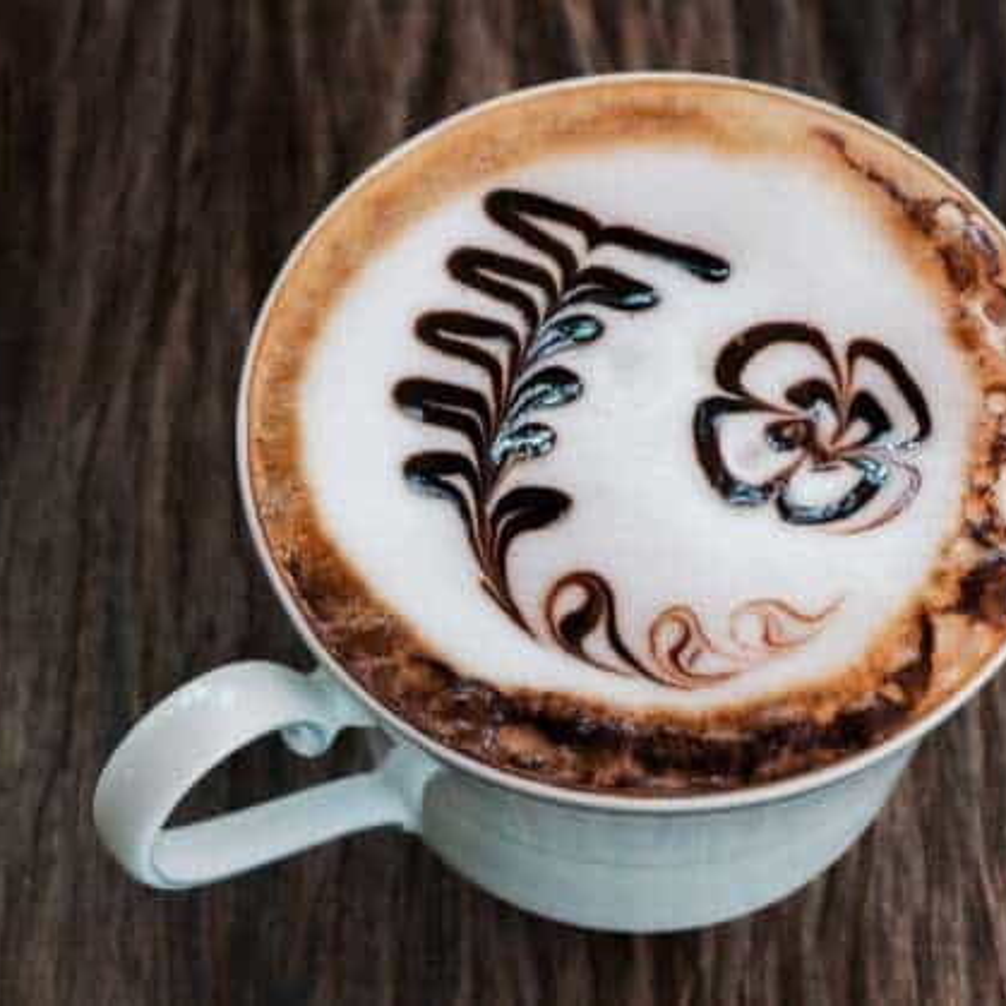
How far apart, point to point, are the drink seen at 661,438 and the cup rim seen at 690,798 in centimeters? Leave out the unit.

5

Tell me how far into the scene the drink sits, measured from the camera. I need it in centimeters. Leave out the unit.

41

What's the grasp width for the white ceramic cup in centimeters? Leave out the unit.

9

